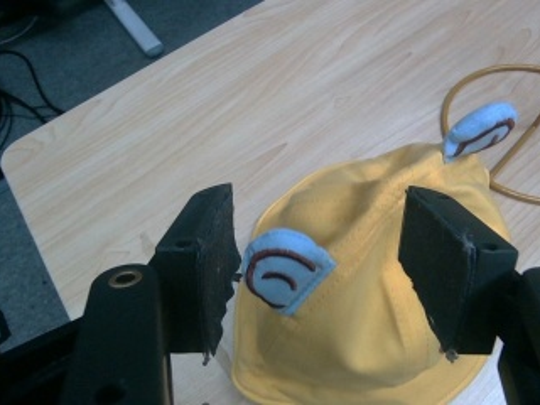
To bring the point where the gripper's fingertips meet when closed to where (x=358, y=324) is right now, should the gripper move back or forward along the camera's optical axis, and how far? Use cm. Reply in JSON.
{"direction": "forward", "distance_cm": 6.3}

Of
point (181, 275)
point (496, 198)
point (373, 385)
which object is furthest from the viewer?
point (496, 198)

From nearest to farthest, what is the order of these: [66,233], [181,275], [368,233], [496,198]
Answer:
[181,275]
[368,233]
[496,198]
[66,233]

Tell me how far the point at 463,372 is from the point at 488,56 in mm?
316

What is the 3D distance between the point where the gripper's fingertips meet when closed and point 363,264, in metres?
0.069

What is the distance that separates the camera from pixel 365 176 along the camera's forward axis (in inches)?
9.11

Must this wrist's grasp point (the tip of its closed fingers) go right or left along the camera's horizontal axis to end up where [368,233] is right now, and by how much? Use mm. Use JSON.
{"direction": "right", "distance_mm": 31}

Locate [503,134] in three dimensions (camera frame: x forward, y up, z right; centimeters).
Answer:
(18.0, 3.5, 11.9)

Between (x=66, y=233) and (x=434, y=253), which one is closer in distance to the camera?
(x=434, y=253)

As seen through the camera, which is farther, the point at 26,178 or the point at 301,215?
the point at 26,178

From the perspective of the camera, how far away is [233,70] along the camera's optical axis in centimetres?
41.0

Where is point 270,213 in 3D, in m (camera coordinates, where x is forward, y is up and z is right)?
(0.317, -0.009, 0.001)

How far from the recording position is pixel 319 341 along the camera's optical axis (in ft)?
0.589

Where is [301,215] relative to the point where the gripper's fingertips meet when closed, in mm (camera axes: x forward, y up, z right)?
(99, 0, 4)

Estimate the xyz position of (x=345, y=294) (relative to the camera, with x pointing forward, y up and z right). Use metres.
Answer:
(0.171, -0.043, 0.036)

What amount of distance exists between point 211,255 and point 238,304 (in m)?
0.202

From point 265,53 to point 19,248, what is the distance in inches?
39.19

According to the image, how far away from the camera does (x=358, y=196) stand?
19.2 cm

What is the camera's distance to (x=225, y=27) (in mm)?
446

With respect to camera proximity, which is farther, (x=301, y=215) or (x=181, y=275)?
(x=301, y=215)

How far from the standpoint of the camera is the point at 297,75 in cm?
39.4

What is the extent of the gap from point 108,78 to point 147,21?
0.317 m

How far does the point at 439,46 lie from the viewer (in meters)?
0.389

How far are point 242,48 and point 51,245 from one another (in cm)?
28.7

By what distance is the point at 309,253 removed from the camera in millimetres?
163

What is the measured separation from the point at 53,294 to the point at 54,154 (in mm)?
750

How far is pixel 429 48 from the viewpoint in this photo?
390 millimetres
